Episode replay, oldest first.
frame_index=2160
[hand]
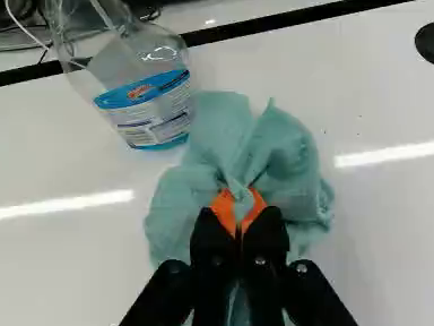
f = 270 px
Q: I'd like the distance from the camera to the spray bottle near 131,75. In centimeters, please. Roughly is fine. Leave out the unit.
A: 24
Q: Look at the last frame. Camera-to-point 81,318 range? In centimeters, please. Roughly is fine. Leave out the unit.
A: 28
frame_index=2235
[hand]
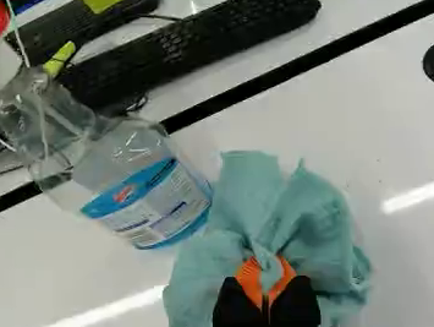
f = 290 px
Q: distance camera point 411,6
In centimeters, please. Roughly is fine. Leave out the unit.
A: 41
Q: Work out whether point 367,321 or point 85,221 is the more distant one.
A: point 85,221
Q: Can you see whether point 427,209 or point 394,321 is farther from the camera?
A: point 427,209
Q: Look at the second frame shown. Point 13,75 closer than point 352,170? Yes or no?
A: yes
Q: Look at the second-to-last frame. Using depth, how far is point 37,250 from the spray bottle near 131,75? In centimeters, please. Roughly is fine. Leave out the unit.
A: 23
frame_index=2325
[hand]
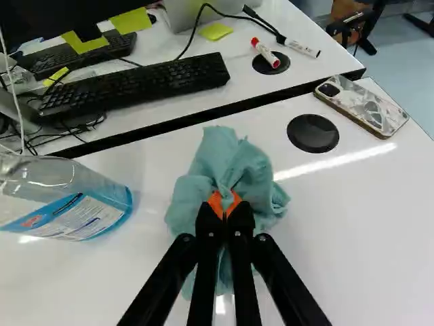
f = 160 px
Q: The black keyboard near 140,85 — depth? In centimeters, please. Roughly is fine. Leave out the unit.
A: 36
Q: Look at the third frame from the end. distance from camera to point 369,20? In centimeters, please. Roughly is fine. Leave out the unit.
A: 38
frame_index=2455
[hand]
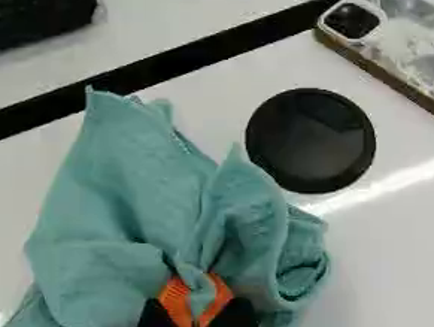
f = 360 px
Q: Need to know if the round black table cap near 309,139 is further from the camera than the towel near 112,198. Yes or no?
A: yes
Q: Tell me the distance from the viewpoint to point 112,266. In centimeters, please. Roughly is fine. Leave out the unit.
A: 15
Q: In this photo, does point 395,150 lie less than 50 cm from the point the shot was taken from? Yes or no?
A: yes
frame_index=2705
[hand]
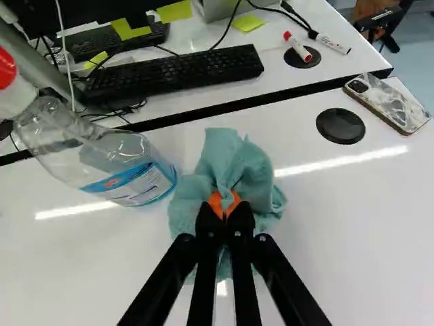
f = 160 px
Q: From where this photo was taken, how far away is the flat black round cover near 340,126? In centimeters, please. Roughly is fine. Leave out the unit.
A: 32
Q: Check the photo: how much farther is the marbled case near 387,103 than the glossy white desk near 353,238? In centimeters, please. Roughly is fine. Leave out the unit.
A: 8
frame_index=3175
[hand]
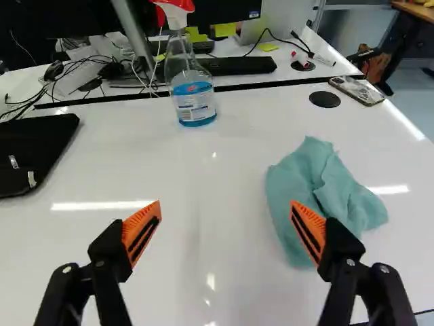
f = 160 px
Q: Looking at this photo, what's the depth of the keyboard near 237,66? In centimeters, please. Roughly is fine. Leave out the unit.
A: 59
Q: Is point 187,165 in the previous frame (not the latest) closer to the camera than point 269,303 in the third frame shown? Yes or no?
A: no
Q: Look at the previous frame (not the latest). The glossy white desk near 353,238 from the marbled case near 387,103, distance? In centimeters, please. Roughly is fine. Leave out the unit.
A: 29
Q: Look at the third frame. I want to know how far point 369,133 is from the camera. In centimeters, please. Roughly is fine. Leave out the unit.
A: 29
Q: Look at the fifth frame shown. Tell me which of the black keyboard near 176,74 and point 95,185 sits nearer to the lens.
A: point 95,185
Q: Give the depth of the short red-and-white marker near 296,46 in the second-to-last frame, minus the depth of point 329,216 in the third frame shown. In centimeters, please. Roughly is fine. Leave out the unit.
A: 17
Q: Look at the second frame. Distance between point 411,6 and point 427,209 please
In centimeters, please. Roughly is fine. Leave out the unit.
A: 31
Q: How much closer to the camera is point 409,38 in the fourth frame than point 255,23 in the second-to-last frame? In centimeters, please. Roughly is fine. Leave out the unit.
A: 18
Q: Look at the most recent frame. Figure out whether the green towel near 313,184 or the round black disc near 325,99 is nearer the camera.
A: green towel
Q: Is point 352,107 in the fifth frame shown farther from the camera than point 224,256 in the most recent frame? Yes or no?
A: yes
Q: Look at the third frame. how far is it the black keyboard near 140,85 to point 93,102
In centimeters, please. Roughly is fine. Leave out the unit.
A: 11
